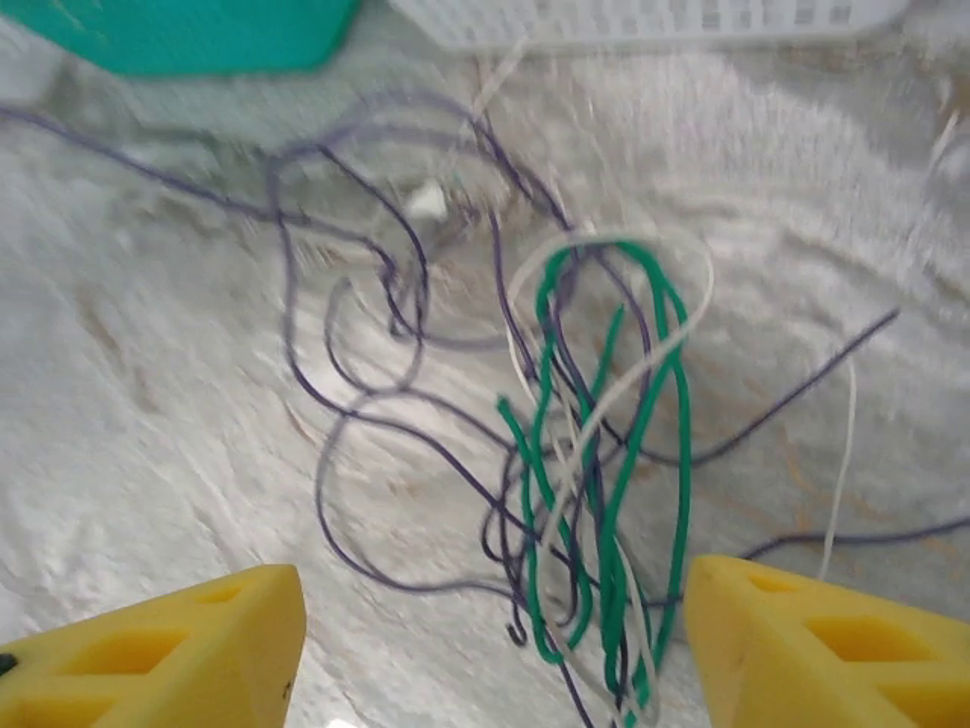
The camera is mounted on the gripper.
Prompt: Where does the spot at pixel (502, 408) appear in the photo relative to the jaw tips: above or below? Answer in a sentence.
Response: In the photo, the spot at pixel (502, 408) is above the jaw tips.

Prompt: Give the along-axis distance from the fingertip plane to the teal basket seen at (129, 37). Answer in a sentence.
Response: Along where the gripper points, the separation between its tips and the teal basket seen at (129, 37) is 30.7 cm.

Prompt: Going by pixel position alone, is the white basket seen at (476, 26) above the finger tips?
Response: Yes.

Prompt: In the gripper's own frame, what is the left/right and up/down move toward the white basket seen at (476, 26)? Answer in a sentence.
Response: The sideways and vertical offset from the gripper's axis to the white basket seen at (476, 26) is 0.5 cm to the left and 9.6 cm up.

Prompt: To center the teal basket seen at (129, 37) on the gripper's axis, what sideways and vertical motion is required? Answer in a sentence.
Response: The planar move that aligns the end effector with the teal basket seen at (129, 37) is 20.1 cm to the left and 9.8 cm up.

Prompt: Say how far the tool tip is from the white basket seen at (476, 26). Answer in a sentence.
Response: Right now, the white basket seen at (476, 26) is 24.4 cm from the gripper tips.

